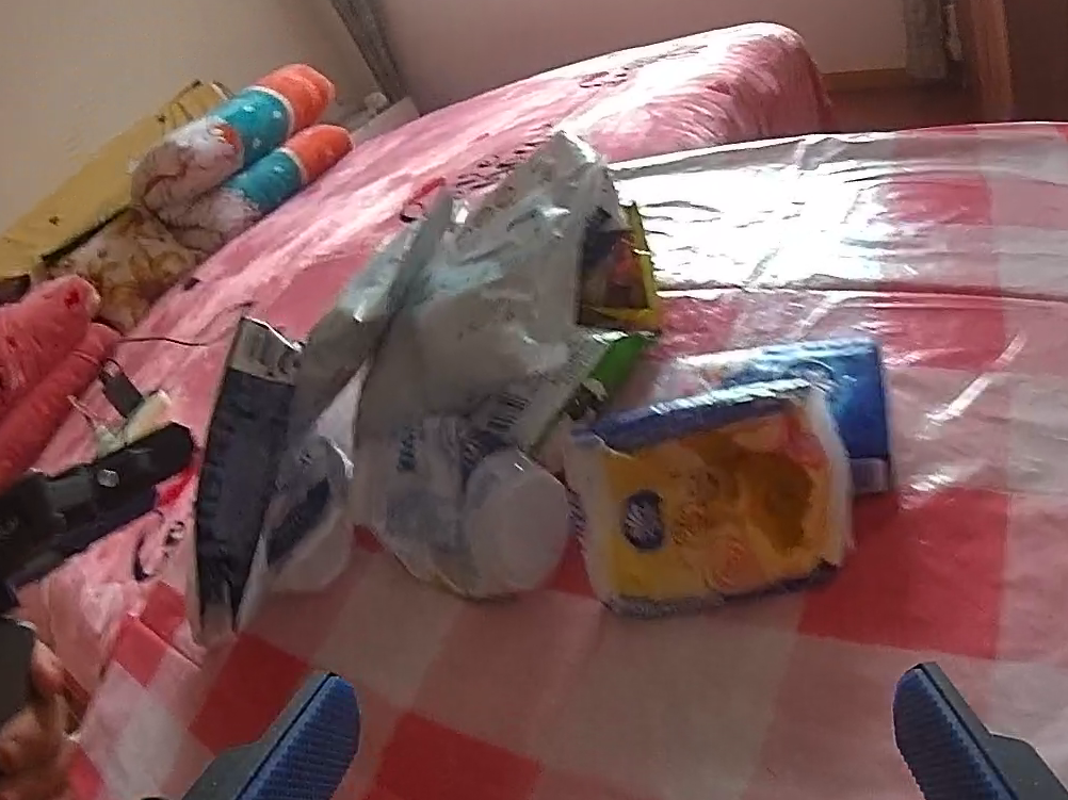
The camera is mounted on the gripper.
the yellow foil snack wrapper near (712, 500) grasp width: 7.8 cm
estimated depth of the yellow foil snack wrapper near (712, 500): 18.2 cm
